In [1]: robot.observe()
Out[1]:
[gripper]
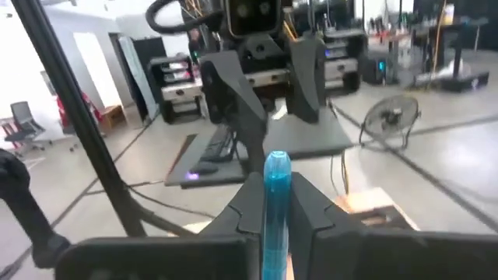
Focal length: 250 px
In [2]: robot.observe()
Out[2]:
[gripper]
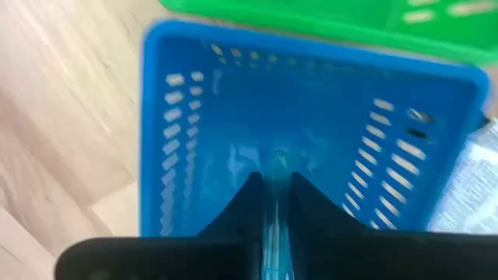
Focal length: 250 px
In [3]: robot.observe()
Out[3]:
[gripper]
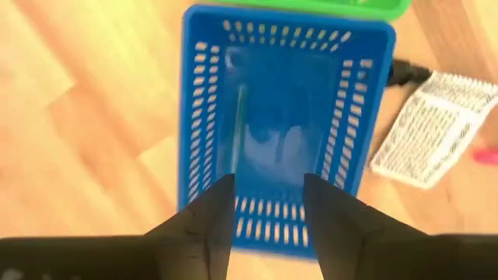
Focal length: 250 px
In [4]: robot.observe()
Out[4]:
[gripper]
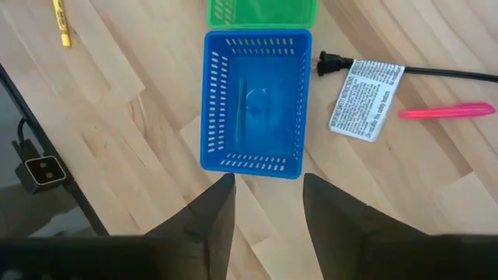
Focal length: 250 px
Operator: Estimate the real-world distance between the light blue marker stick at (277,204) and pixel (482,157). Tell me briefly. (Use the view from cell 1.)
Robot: 10.1 ft
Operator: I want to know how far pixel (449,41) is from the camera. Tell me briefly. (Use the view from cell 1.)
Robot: It's roughly 12.8 ft from the lens.
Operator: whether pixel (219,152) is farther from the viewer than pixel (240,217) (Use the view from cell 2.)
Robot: yes
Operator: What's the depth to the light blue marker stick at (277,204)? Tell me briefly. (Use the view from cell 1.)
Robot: It's about 0.3 ft away.
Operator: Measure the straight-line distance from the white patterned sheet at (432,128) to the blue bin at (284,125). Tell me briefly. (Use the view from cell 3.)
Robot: They're about 0.4 ft apart.
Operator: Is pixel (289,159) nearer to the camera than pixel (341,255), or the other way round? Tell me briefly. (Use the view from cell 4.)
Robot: Pixel (341,255) is closest.
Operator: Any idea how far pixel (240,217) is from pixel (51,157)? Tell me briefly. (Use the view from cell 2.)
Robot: About 0.5 ft.
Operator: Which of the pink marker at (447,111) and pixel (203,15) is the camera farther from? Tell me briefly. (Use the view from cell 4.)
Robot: Probably pixel (203,15).
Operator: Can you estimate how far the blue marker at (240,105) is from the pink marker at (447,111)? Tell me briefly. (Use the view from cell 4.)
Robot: The distance is about 0.8 ft.
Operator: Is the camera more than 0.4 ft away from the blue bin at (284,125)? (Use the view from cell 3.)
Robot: yes
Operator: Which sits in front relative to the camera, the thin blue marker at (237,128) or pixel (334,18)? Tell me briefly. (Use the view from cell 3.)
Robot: Pretty sure it's pixel (334,18).
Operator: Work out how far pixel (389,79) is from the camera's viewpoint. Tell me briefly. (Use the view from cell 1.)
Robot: The depth is 15.7 ft.
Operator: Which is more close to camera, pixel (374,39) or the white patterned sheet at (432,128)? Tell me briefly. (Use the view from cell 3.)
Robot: That's pixel (374,39).
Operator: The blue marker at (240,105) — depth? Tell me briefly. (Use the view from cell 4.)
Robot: That's 1.1 ft.
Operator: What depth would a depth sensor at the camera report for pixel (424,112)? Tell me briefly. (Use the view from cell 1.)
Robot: Approximately 11.1 ft.
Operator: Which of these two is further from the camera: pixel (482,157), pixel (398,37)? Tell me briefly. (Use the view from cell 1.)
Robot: The more distant is pixel (398,37).
